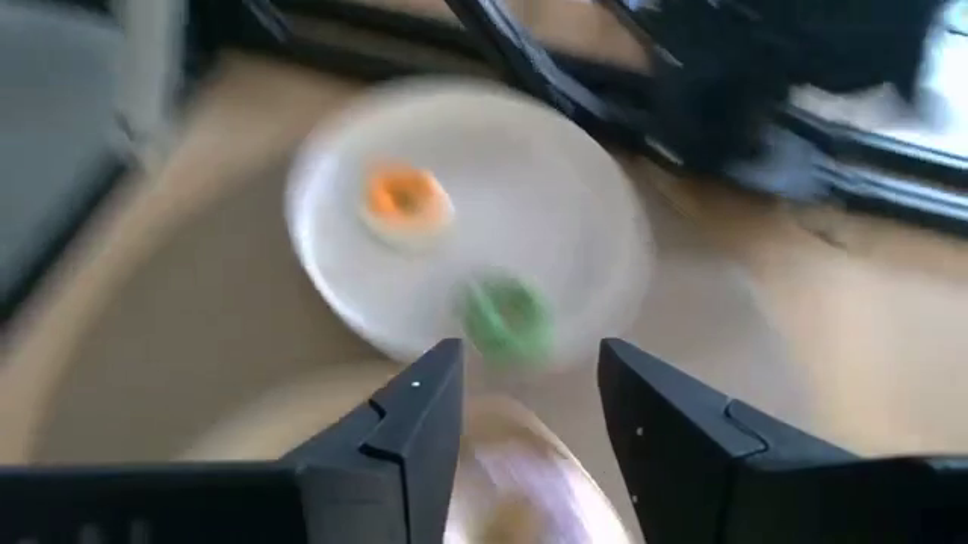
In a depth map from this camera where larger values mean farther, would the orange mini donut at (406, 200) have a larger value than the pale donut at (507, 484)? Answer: yes
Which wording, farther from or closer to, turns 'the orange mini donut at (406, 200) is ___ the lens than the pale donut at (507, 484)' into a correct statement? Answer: farther from
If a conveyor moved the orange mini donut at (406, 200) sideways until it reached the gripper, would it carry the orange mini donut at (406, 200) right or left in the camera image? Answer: right
